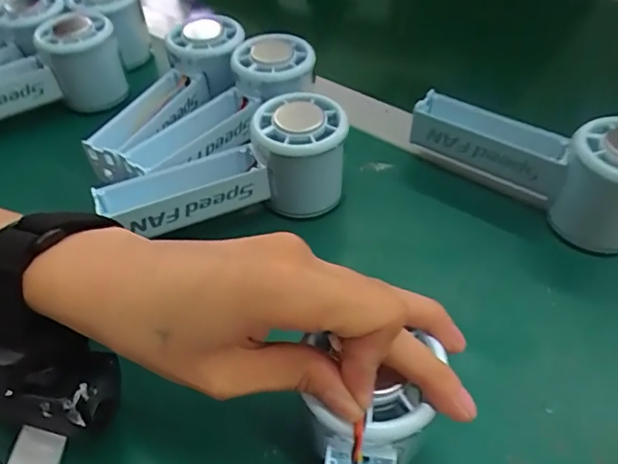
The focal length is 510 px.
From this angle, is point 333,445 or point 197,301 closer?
point 197,301

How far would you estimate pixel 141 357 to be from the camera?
0.178 m

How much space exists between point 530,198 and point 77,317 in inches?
10.64

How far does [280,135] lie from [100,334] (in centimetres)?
15.1

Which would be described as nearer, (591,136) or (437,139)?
(591,136)

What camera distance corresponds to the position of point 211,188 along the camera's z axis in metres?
0.290

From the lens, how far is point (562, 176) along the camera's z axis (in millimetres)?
293

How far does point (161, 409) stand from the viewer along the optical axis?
0.797ft

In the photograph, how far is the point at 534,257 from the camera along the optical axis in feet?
0.974

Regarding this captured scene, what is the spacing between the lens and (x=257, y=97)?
0.343m

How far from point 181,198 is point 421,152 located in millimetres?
170

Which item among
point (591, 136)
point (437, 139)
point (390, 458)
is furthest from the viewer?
point (437, 139)

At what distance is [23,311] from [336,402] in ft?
0.419

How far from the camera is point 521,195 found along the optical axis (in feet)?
1.068

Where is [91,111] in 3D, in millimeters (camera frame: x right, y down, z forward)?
(-178, -99, 416)

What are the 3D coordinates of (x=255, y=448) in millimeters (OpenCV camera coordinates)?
(-24, 99, 231)

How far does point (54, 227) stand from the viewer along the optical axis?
206 mm

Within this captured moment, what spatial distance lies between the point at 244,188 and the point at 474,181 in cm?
15.6

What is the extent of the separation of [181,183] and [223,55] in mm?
124

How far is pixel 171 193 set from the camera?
284mm

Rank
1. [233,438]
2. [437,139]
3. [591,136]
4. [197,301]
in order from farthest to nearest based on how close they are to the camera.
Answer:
[437,139]
[591,136]
[233,438]
[197,301]

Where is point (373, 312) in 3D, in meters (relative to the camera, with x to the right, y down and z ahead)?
(0.020, 0.025, 0.159)

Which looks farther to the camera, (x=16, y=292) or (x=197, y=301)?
(x=16, y=292)
